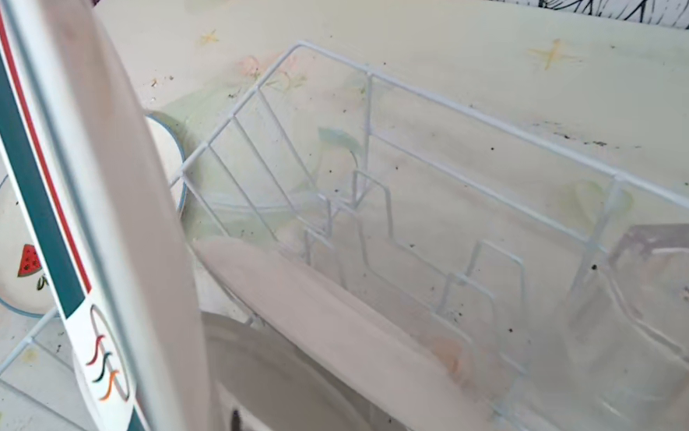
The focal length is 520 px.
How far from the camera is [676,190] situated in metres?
0.414

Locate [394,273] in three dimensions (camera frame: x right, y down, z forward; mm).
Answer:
(30, 38, 399)

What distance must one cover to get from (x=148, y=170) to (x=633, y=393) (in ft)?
0.812

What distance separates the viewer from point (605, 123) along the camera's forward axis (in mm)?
446

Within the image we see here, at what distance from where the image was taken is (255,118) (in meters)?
0.487

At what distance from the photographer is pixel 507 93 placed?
1.537 ft

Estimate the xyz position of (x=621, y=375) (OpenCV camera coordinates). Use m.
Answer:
(0.110, 0.061, 0.261)

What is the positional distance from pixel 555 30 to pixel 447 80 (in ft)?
0.331

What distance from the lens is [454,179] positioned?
0.434 metres

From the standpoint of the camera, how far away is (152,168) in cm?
7.8

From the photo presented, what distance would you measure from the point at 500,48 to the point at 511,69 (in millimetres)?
25

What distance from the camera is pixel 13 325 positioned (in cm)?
40.3

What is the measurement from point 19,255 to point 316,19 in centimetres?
37.0

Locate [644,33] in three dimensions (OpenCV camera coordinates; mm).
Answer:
(233, -142, 485)

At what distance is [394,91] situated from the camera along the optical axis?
1.590ft

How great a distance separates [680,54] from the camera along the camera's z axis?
47.0 cm

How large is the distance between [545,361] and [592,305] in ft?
0.361

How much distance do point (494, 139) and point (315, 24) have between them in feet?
0.705
